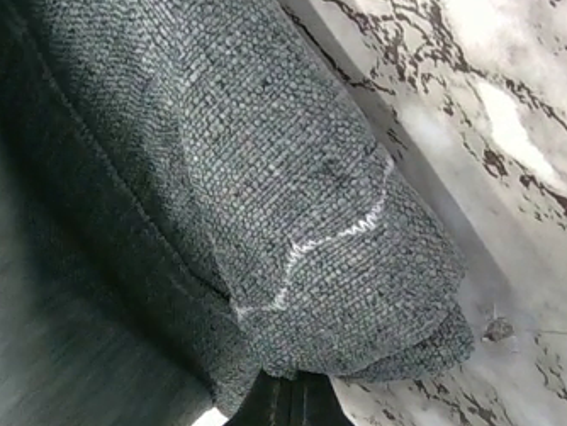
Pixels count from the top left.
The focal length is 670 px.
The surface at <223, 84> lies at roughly 11.3 cm from the camera.
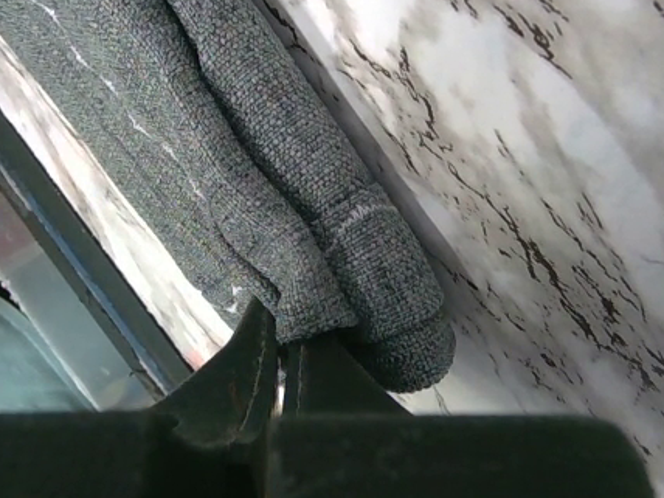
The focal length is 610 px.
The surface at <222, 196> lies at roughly 11.4 cm from the camera.
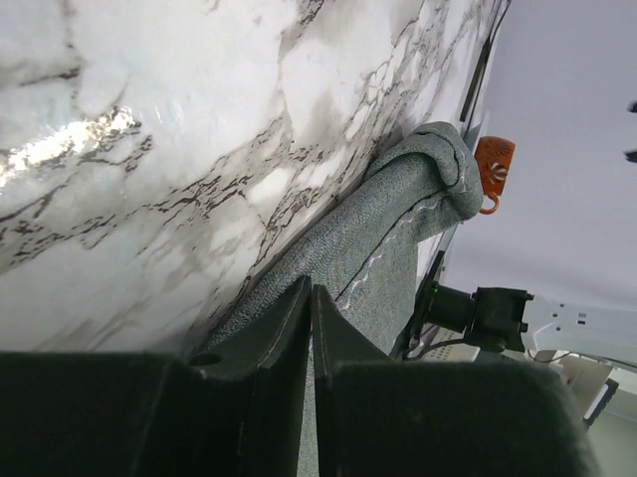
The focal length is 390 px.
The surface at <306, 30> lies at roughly 11.1 cm from the camera.
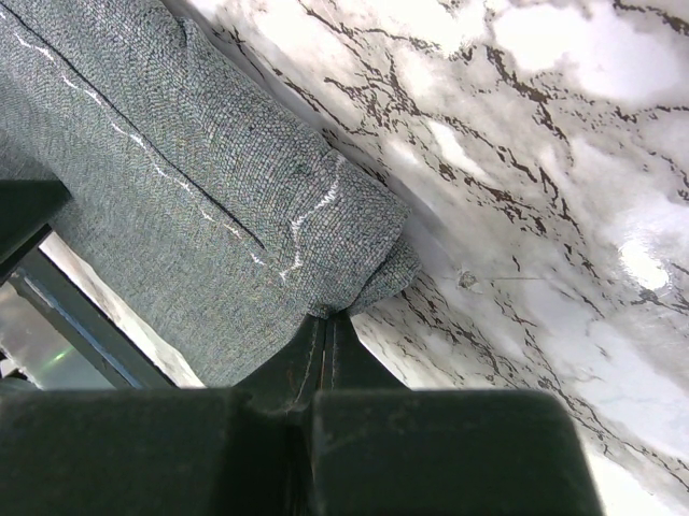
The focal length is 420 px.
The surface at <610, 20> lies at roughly 7.3 cm from the camera.
